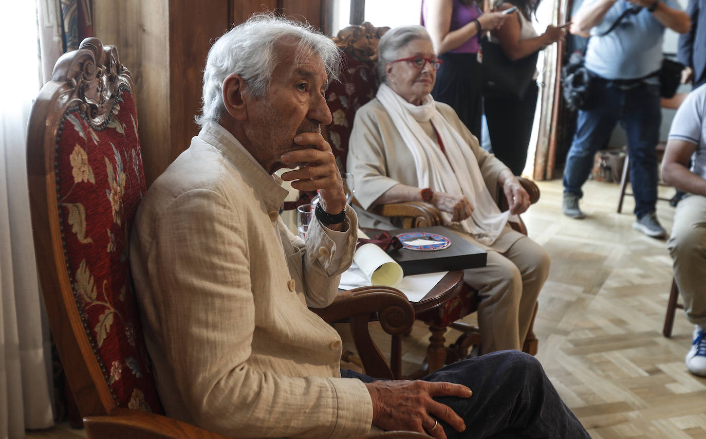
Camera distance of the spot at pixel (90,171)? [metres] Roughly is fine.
1.5
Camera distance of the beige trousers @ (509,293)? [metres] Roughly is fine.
2.4
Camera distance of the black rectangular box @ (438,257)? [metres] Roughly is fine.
2.1
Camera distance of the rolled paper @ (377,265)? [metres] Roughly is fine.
2.0
